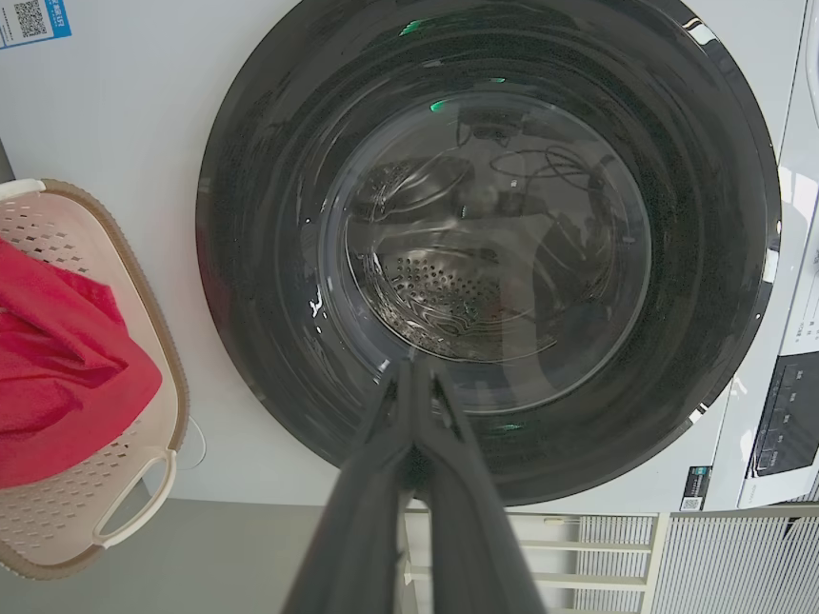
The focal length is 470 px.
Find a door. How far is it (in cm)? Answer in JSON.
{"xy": [486, 232], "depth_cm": 41.9}
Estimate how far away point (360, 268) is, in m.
0.439
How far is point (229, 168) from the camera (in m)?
0.355
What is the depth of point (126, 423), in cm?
34.9
